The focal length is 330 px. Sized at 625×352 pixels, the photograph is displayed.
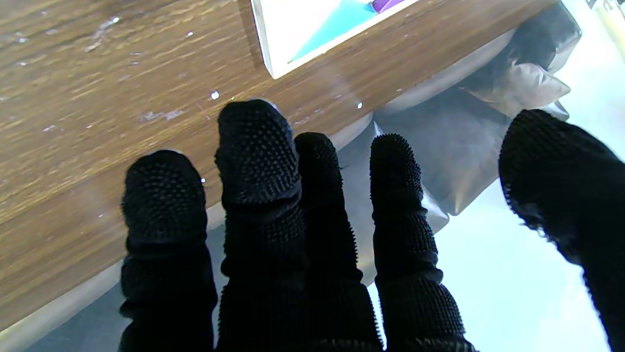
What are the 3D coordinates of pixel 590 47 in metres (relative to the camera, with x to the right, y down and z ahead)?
(0.629, -0.290, 0.725)

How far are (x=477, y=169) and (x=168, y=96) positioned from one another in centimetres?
54.6

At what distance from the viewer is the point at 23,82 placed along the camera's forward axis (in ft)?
0.39

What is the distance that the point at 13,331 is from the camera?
1.258ft

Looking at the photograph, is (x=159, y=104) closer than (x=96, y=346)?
Yes

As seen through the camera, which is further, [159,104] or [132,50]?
[159,104]

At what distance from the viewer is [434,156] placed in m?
0.55

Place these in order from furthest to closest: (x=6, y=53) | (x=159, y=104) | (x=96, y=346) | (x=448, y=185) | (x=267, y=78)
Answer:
(x=448, y=185) > (x=96, y=346) > (x=267, y=78) > (x=159, y=104) > (x=6, y=53)

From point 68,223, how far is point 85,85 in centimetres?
14.6

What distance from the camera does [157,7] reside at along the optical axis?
0.411 ft

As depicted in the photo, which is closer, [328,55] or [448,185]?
[328,55]

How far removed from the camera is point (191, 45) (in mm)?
154

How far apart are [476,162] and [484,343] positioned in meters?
0.29

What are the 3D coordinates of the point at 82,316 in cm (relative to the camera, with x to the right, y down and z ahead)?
(-30.5, 18.5, 44.4)

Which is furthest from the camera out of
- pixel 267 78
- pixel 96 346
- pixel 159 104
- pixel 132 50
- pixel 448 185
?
pixel 448 185

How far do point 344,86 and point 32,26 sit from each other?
0.27 m

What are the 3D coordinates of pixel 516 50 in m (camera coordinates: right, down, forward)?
(0.416, -0.258, 0.663)

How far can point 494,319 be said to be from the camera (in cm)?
49.8

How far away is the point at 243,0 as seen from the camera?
0.487ft

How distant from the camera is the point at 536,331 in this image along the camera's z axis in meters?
0.50

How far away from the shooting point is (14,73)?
0.11 metres

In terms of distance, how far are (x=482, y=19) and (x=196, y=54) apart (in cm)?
41.8

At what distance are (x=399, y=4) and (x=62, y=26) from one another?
0.19 metres
